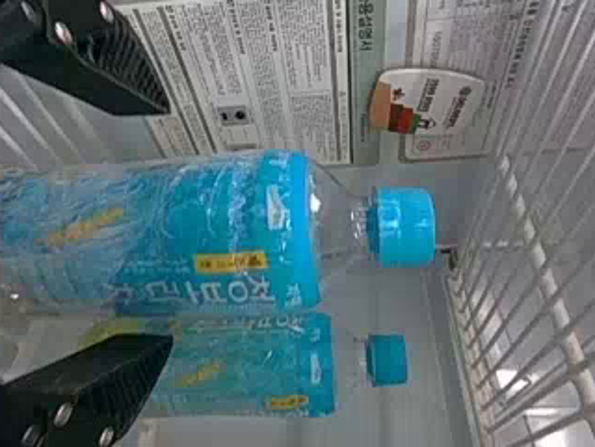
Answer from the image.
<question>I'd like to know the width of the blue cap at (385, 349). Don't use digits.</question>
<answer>Two centimetres</answer>
